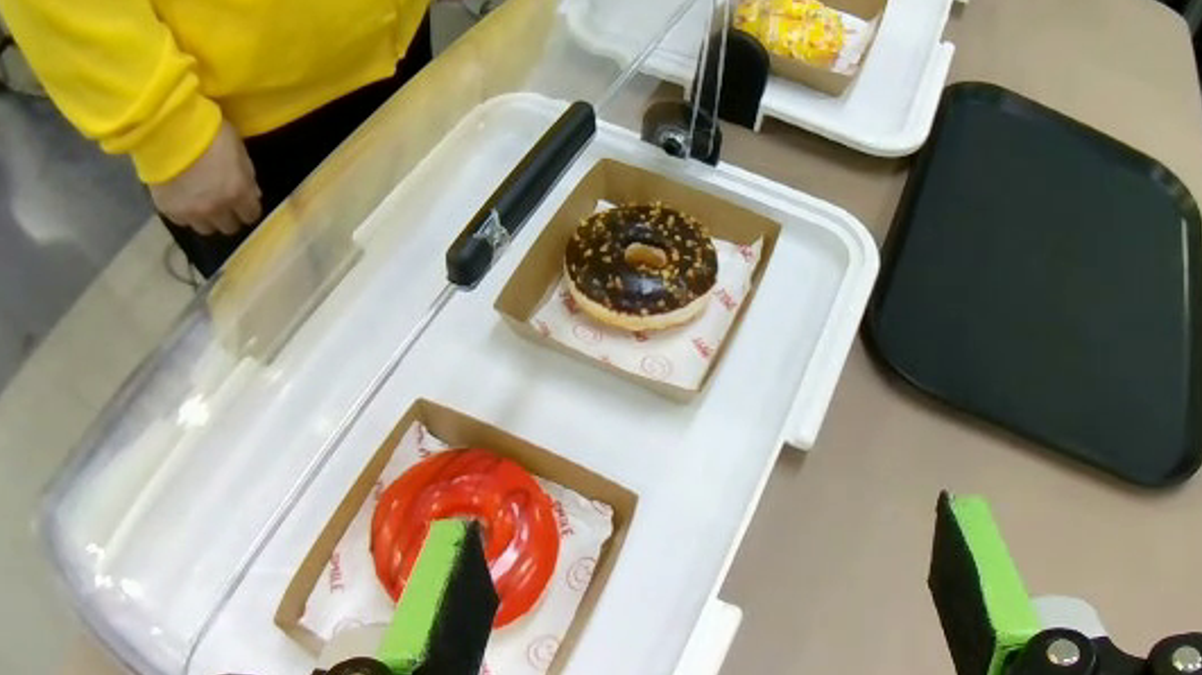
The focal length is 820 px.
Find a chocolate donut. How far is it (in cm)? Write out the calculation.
Pixel: (639, 257)
Opposite edges: (567, 266), (716, 266)
Size in the image = 716 − 567 = 149 px
Physical size ≈ 9.1 cm
Distance from the camera = focal length × physical size / size in the image = 820 × 9.1 / 149 = 50.1 cm
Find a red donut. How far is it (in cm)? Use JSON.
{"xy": [474, 483], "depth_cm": 38.7}
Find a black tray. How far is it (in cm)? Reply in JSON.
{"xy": [1037, 300], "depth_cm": 54.1}
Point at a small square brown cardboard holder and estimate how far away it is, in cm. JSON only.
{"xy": [462, 431], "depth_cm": 41.6}
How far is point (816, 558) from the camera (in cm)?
41.7
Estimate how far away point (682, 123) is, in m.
0.545
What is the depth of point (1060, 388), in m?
0.495
